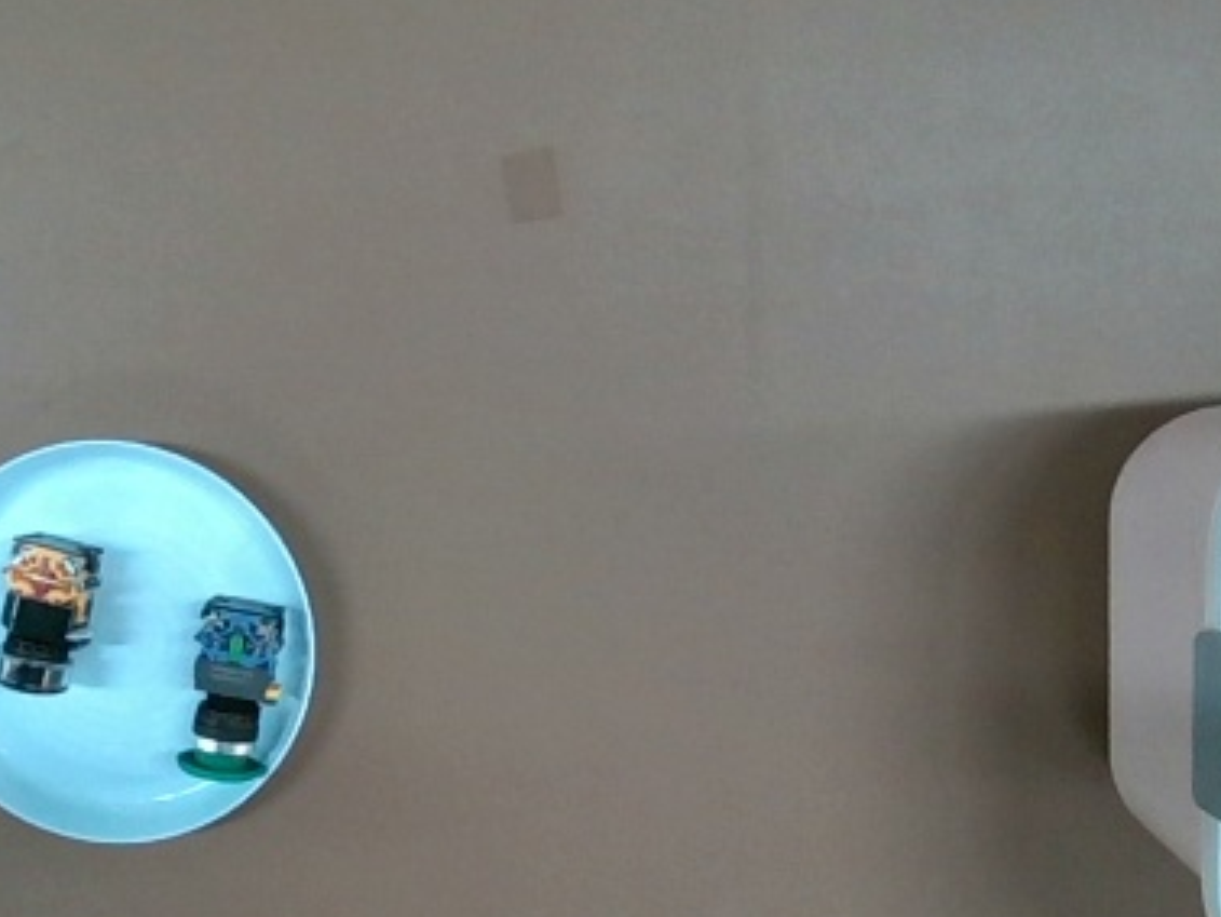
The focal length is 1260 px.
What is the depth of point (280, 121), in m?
0.539
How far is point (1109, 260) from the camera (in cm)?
53.7
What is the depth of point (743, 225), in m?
0.540
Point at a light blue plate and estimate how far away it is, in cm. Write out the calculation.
Location: (82, 763)
Edge pixels: (110, 442), (110, 840)
Apparent span = 840 − 442 = 398 px
True span ≈ 18.2 cm
Depth = focal length × true span / apparent span = 1260 × 18.2 / 398 = 57.6 cm
